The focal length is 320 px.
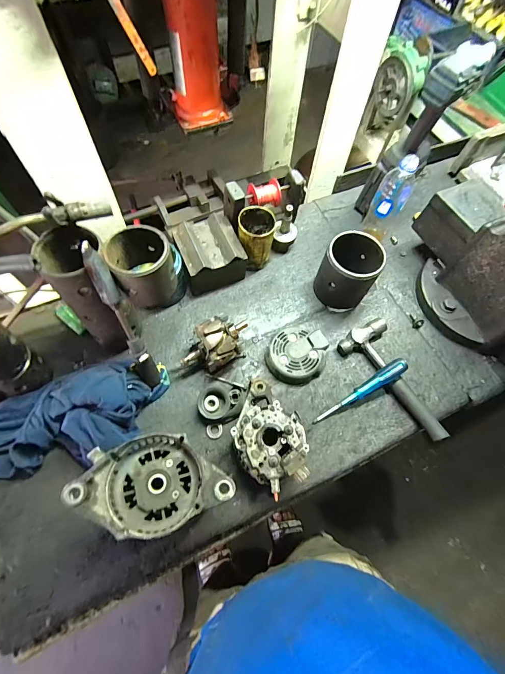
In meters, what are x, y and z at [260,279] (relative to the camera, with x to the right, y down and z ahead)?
(0.018, -0.126, 0.705)

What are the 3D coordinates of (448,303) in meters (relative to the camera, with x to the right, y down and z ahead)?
(0.400, -0.066, 0.652)

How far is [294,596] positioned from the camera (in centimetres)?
29.5

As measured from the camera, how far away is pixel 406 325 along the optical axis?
67.7 cm

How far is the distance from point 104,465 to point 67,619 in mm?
280

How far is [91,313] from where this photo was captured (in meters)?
0.498

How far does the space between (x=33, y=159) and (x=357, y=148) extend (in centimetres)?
96.9

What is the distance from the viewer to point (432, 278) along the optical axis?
69.2 cm

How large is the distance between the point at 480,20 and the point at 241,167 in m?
1.469

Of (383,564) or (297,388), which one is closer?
(297,388)

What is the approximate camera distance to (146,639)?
1070 millimetres

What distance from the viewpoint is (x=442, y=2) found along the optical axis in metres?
1.325

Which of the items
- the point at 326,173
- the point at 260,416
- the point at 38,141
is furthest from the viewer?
the point at 326,173

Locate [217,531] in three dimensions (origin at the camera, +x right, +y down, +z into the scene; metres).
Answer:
(-0.055, 0.309, 0.501)

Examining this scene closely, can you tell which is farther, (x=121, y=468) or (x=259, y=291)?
(x=259, y=291)

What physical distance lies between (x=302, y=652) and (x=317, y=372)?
1.371 ft

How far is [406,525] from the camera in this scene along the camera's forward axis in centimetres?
124.2

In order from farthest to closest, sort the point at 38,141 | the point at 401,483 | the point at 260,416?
the point at 401,483 → the point at 38,141 → the point at 260,416

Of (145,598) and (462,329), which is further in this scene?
(145,598)

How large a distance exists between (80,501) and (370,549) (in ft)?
4.052

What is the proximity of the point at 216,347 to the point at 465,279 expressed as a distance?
50.3 cm

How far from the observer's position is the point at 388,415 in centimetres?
59.2

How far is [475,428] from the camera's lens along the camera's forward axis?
1437 mm
